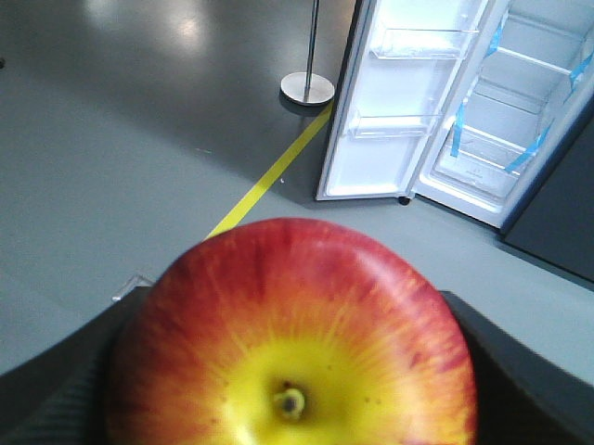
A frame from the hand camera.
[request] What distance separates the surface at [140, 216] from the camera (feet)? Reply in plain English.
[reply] It's roughly 5.3 feet from the lens.
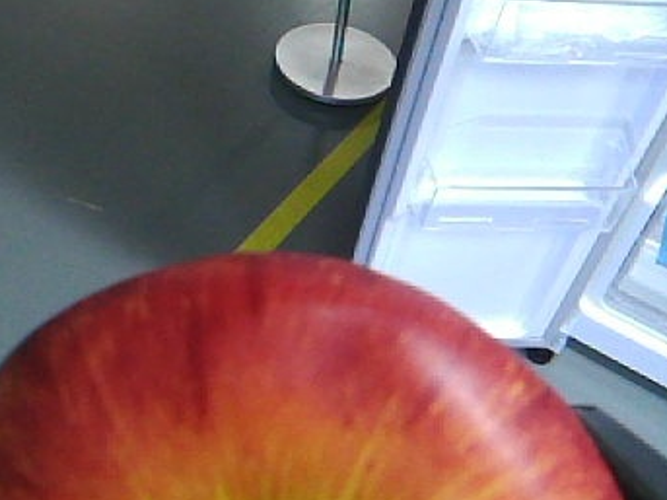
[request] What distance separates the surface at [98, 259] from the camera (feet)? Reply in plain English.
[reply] It's roughly 5.4 feet from the lens.
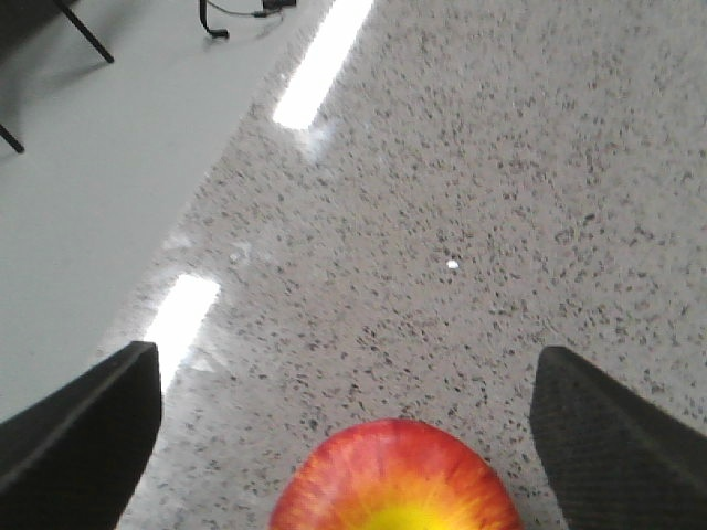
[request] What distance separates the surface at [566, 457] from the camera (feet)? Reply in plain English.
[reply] It's roughly 0.3 feet from the lens.
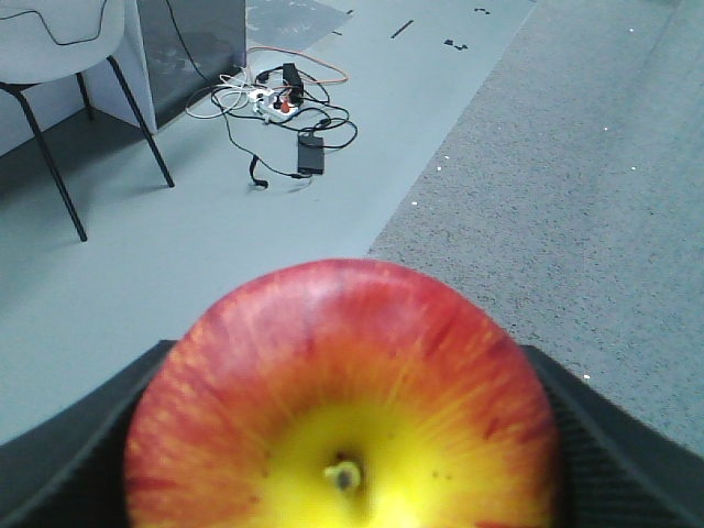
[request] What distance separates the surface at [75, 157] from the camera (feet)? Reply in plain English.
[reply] It's roughly 6.4 feet from the lens.
